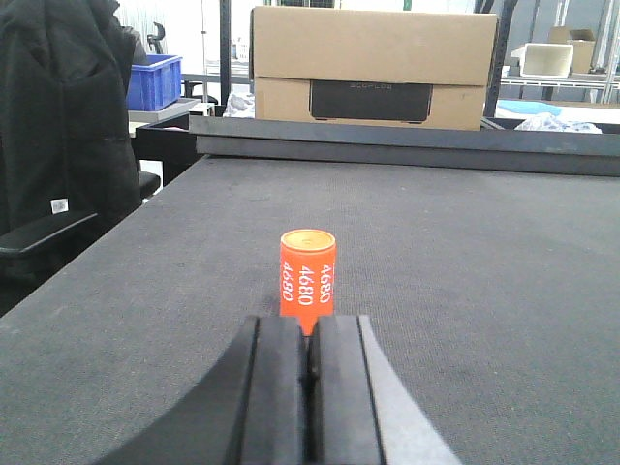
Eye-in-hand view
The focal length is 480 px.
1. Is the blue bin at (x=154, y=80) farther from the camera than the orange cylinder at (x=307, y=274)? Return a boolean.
true
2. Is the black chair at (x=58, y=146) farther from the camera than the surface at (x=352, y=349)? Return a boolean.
true
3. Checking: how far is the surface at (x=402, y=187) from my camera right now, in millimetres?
816 millimetres
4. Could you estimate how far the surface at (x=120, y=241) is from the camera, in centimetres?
57.7 centimetres
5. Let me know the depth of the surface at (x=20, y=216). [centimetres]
99.6 centimetres
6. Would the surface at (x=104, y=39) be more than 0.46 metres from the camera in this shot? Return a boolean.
true
